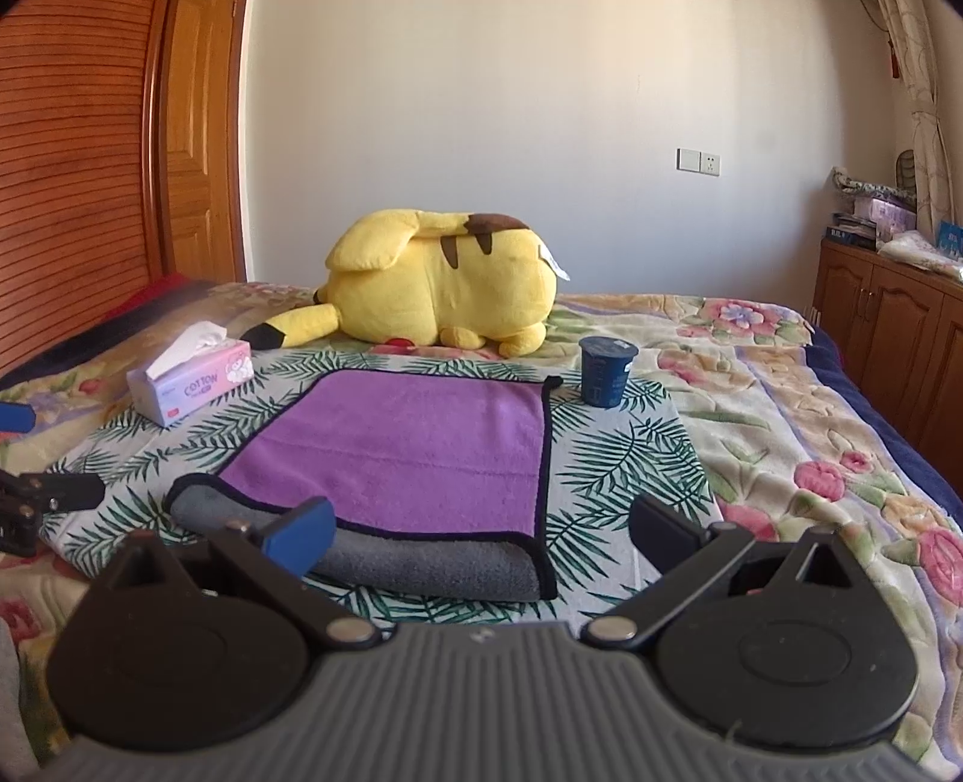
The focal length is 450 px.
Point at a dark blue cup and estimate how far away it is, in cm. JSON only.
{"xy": [606, 360], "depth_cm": 47.0}
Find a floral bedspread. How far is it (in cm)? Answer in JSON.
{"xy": [787, 455], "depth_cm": 43.2}
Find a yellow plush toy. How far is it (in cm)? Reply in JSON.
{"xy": [463, 281], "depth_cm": 68.0}
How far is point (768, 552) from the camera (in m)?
0.08
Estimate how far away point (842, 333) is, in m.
1.24
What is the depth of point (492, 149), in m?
1.49
